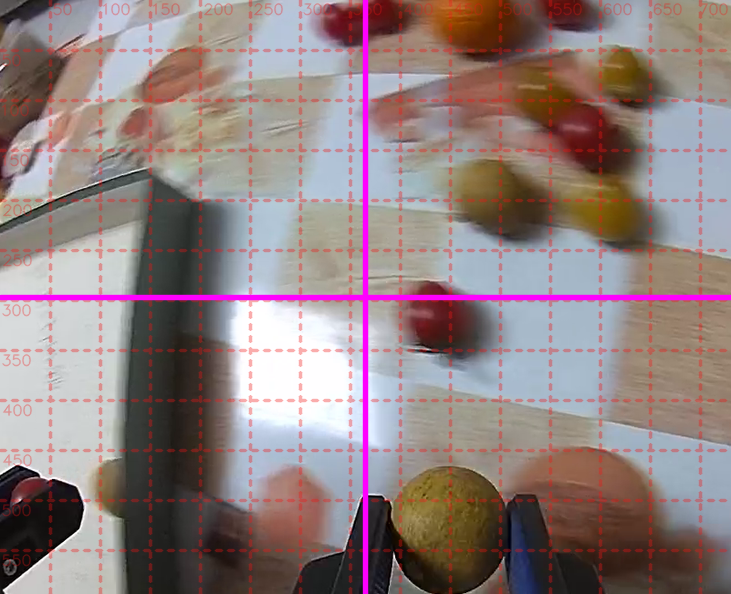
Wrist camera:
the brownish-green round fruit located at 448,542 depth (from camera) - 0.10m
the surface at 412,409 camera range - 0.19m
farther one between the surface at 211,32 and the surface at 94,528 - The surface at 211,32
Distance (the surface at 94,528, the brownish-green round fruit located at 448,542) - 0.20m
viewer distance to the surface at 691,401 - 0.16m
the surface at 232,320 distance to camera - 0.23m
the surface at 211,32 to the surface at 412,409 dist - 0.25m
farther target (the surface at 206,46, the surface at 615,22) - The surface at 206,46
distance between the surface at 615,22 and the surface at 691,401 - 0.16m
